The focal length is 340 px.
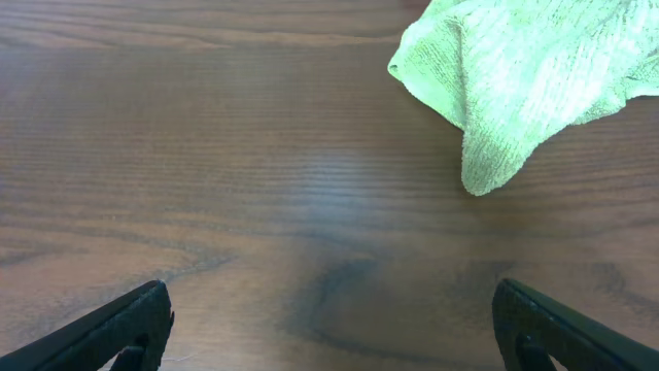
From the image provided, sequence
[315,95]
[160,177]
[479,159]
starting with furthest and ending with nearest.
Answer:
[315,95]
[160,177]
[479,159]

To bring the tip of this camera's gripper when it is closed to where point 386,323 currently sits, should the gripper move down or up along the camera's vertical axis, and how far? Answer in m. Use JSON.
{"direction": "down", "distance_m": 0.038}

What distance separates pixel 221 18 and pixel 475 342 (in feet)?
1.03

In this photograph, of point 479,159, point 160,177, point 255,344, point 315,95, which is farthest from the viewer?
point 315,95

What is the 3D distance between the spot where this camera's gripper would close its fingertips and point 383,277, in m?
0.10

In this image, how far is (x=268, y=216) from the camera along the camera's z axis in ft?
0.67

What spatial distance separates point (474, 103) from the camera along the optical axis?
19.1 cm

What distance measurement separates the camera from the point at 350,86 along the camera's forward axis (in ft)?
0.84

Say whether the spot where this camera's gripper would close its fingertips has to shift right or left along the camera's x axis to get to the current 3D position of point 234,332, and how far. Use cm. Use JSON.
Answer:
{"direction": "left", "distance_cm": 4.8}

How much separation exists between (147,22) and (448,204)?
29.8cm

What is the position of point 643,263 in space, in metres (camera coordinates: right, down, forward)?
(0.181, 0.045, 0.189)

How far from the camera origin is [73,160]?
8.94 inches

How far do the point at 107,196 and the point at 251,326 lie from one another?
127 millimetres

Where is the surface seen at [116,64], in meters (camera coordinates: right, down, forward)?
(-0.172, -0.098, 0.272)

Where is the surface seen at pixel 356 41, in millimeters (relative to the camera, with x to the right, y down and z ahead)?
(26, -120, 282)

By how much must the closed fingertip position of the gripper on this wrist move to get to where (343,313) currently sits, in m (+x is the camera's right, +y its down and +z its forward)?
(0.009, 0.034, 0.083)

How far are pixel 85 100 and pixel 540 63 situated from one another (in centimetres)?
31.0

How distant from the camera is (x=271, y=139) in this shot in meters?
0.23

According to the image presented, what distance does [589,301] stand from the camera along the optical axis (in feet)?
0.59

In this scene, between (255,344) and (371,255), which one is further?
(371,255)

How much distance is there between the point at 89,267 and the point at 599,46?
1.010 ft

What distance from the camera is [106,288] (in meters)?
0.18

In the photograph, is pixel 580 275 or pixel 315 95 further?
pixel 315 95

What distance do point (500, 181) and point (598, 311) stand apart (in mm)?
84

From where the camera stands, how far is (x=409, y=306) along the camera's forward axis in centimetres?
17.9

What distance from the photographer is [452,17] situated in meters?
0.21
